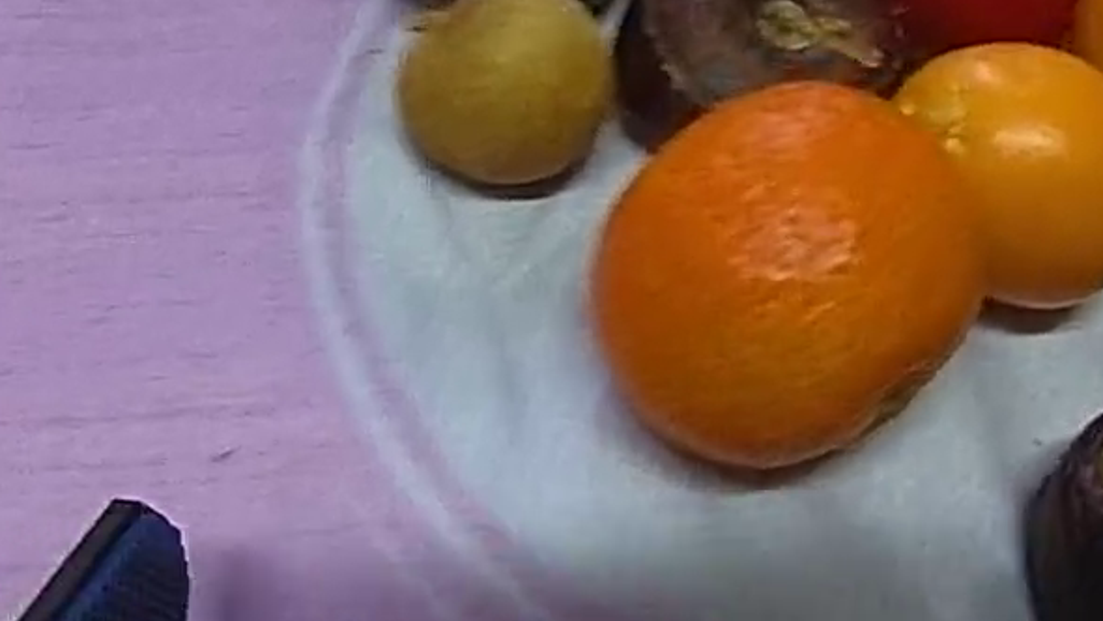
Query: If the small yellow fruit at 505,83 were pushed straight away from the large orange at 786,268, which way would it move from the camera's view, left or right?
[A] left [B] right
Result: A
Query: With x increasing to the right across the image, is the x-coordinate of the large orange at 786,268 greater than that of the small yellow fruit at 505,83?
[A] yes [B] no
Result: A
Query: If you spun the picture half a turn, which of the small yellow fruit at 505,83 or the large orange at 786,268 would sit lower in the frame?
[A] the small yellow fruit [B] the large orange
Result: A
